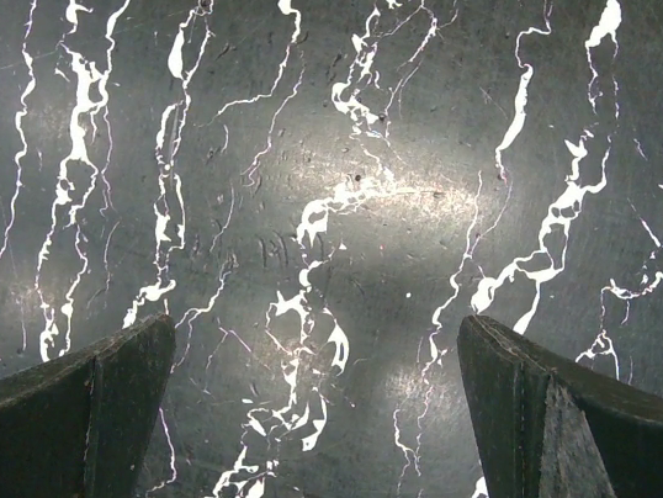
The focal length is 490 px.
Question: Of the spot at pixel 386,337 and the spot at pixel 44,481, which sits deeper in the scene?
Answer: spot at pixel 386,337

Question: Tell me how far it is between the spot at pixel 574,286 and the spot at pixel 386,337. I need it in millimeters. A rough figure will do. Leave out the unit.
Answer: 110

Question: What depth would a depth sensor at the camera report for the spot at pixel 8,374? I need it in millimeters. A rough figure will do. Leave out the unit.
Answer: 304

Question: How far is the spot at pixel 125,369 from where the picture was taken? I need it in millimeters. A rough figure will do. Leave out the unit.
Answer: 112

